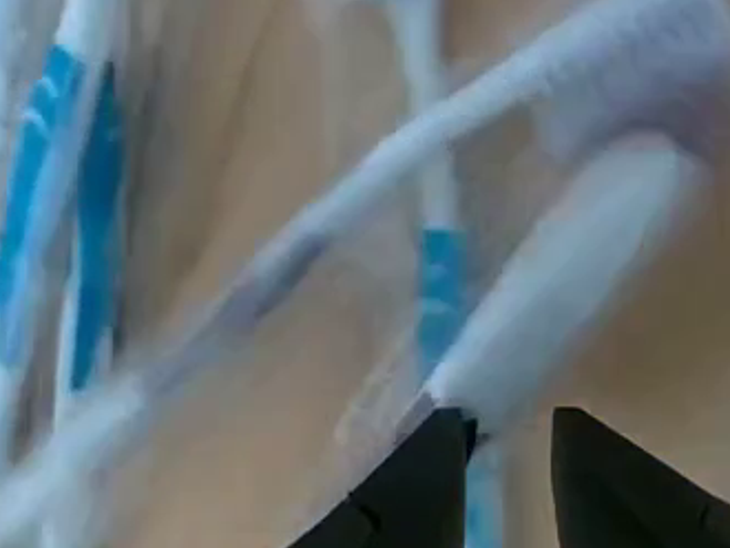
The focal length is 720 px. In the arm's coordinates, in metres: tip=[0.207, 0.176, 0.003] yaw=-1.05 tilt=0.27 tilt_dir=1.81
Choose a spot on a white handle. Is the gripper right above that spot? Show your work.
White handle: pixel (554, 290)
Going straight down, the gripper lands at: (514, 406)
Gap right in the picture: about 0.006 m
Gap up in the picture: about 0.020 m
Picture right, in the arm's axes = (cos(yaw), sin(yaw)) = (cos(-1.05), sin(-1.05)) = (0.498, -0.867)
Picture up, in the arm's axes = (-sin(yaw), cos(yaw)) = (0.867, 0.498)
Move = gap right * picture right + gap up * picture up = 0.006 * (0.498, -0.867) + 0.020 * (0.867, 0.498) = (0.020, 0.005) m
New position = tip + move = (0.207, 0.176) + (0.020, 0.005) = (0.227, 0.181) m
Distance to move = sqrt(0.020^2 + 0.005^2) = 0.021 m
Lined up (within 0.02 m)? 0.021 >= 0.02, so no
